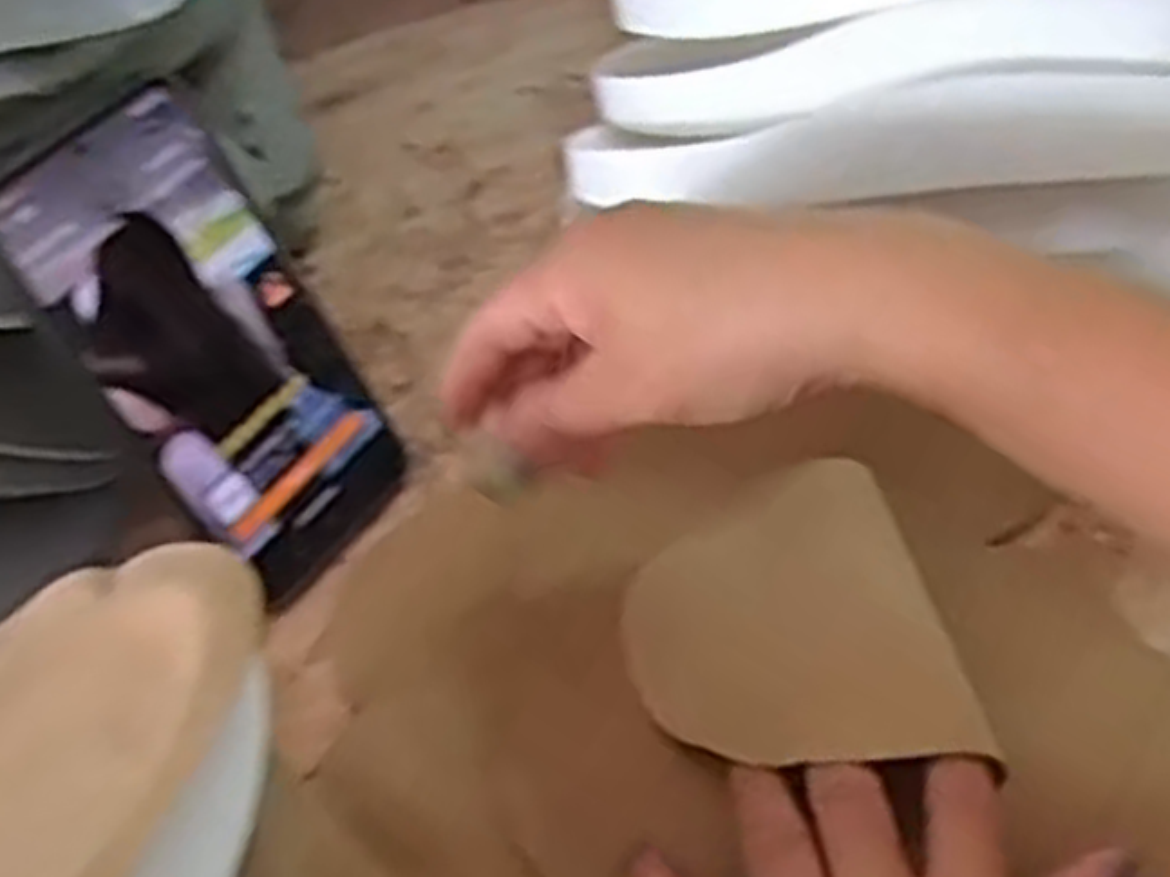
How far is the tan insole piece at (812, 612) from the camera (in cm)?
42.7
